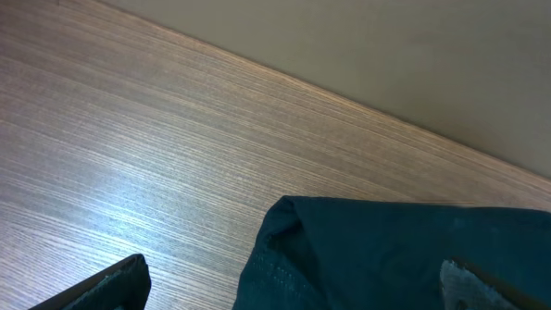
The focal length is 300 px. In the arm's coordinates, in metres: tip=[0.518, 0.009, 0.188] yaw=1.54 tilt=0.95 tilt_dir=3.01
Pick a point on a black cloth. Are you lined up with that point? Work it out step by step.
Black cloth: pixel (340, 272)
Going straight down, the gripper lands at: (267, 299)
Error right in the image ≈ 0.051 m
Error up in the image ≈ 0.018 m
Image right, in the arm's axes = (cos(yaw), sin(yaw)) = (cos(1.54), sin(1.54)) = (0.031, 1.000)
Image up, in the arm's axes = (-sin(yaw), cos(yaw)) = (-1.000, 0.031)
Move = error right · image right + error up · image up = 0.051 · (0.031, 1.000) + 0.018 · (-1.000, 0.031) = (-0.016, 0.052) m
New position = tip + move = (0.518, 0.009) + (-0.016, 0.052) = (0.502, 0.061) m
Distance to move = √((-0.016)² + 0.052²) = 0.054 m
Lined up (within 0.02 m)? 0.054 ≥ 0.02, so no
